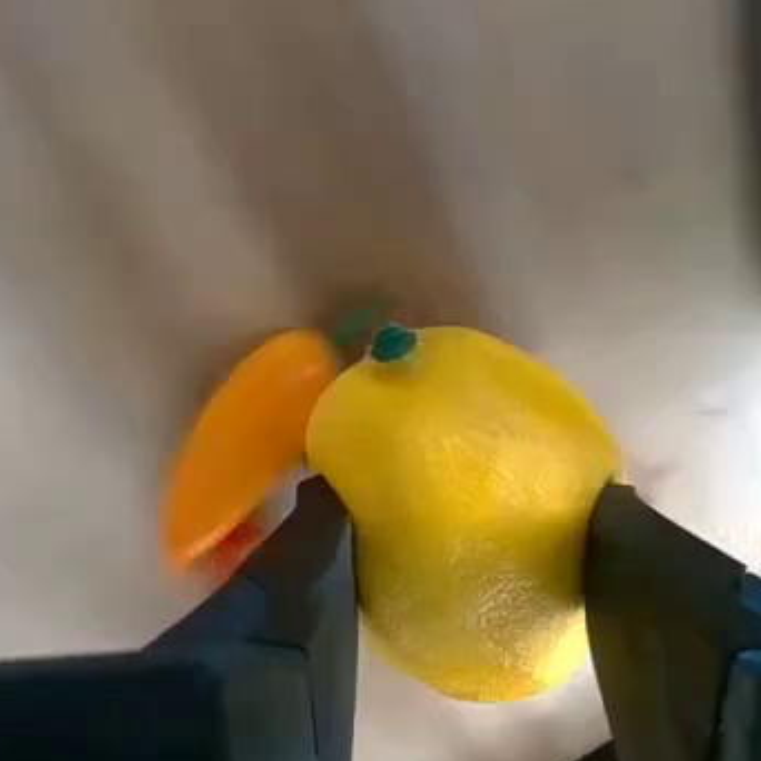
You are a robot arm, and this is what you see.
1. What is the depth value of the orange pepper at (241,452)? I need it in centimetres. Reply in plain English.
The orange pepper at (241,452) appears at a camera distance of 11.3 centimetres.
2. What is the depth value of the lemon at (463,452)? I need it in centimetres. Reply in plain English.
The lemon at (463,452) appears at a camera distance of 9.3 centimetres.
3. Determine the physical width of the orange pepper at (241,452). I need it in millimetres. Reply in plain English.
The orange pepper at (241,452) measures 16 millimetres across.
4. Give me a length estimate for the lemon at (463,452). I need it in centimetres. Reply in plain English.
Tip to tip, the lemon at (463,452) measures about 5.0 centimetres.
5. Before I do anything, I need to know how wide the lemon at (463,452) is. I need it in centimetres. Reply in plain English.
The lemon at (463,452) is roughly 3.4 centimetres across.
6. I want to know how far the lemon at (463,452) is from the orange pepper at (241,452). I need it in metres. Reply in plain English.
Measured in 3D, the distance from the lemon at (463,452) to the orange pepper at (241,452) is 0.039 metres.
